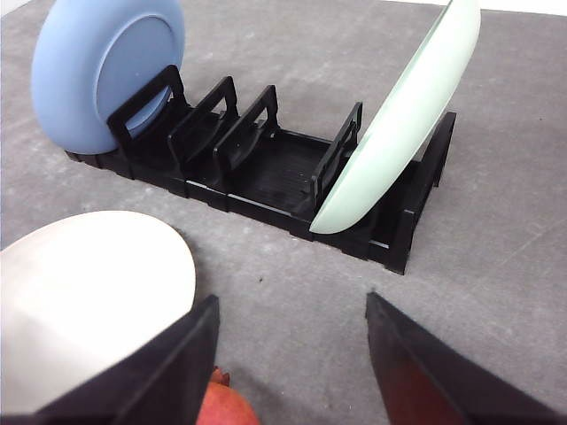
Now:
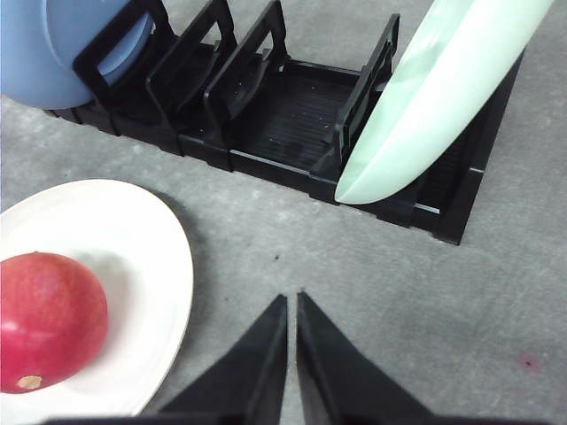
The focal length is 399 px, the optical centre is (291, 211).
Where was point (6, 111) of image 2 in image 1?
[34, 154]
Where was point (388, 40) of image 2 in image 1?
[353, 119]
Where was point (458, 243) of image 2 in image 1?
[403, 273]
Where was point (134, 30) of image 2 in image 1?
[156, 98]
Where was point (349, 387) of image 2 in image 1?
on the gripper
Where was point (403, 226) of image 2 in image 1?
[362, 259]
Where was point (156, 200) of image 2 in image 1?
[168, 228]
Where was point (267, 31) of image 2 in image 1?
[264, 107]
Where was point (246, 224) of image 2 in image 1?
[237, 253]
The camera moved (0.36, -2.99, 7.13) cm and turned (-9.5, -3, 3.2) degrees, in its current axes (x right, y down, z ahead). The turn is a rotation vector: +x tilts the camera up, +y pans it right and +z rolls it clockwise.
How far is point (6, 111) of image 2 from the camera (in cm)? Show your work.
Match in image 1: (34, 154)
Lens distortion: small
Without the rotation = (34, 154) rotated by (9.5, 3, -3.2) degrees = (50, 101)
Shift in x = 50 − 6 = 44 px
Pixels from centre = 50 − 291 = -241 px
Depth = (focal length × move right − pixels from centre × move ahead) / shift = (399 × 0.36 − (-241) × 7.13) / 44 = (143.64 − (-1718.33)) / 44 = 1861.97 / 44 = 42.3 cm
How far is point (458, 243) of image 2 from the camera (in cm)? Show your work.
Match in image 1: (403, 273)
Lens distortion: small
Without the rotation = (403, 273) rotated by (9.5, 3, -3.2) degrees = (426, 200)
Shift in y = 200 − 243 = -43 px
Pixels from centre = 200 − 211 = -11 px
Depth = (focal length × move down − pixels from centre × move ahead) / shift = (399 × (-2.99) − (-11) × 7.13) / (-43) = (-1193.01 − (-78.43)) / (-43) = -1114.58 / (-43) = 25.9 cm
